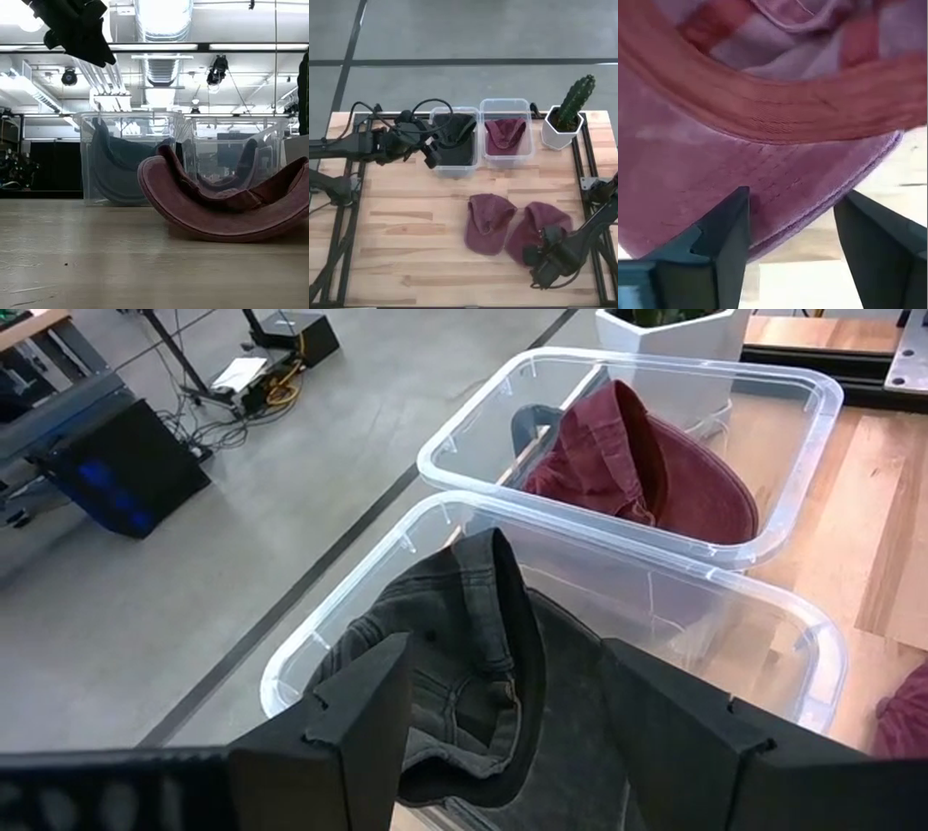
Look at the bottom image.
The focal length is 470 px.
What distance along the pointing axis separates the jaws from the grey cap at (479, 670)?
Roughly 0.186 metres.
